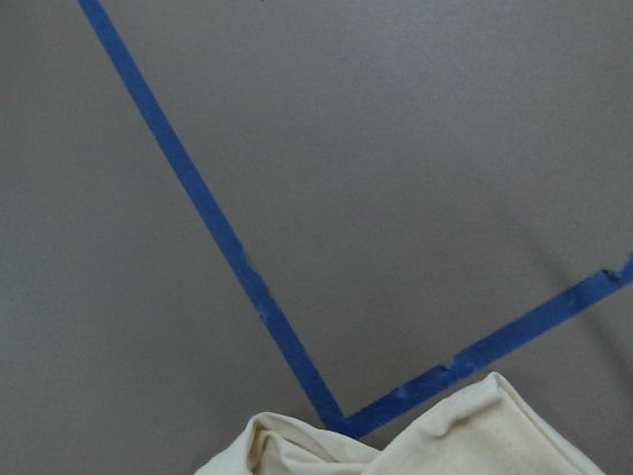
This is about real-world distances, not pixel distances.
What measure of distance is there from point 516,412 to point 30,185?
25.1 cm

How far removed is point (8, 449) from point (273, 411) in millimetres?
139

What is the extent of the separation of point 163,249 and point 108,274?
0.102ft

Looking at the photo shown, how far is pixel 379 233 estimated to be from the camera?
8.85 inches

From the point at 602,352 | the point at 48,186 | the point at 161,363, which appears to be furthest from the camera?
the point at 48,186

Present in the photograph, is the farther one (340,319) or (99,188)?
(99,188)

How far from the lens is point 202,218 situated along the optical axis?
24.6 cm

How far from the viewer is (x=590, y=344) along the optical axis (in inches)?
7.95

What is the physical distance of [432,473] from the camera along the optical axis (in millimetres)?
204

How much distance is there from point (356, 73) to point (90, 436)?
0.685 feet

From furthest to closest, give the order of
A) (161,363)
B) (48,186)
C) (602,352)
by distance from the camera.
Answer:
(48,186)
(161,363)
(602,352)

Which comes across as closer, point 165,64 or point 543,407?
point 543,407

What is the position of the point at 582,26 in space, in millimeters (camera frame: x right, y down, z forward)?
(107, -85, 209)

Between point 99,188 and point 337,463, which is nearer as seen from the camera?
point 337,463

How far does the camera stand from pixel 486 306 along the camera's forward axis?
0.212 m

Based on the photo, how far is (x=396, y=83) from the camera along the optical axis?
0.228 meters

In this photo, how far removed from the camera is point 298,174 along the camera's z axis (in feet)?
0.774

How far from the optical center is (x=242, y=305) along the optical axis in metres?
0.238

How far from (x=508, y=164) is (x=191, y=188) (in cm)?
14.2

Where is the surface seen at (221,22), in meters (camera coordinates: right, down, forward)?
(-0.045, -0.102, 0.251)

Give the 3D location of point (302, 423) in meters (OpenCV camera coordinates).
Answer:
(-0.006, 0.077, 0.220)

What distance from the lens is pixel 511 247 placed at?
0.693 ft

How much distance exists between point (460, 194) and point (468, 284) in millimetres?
37
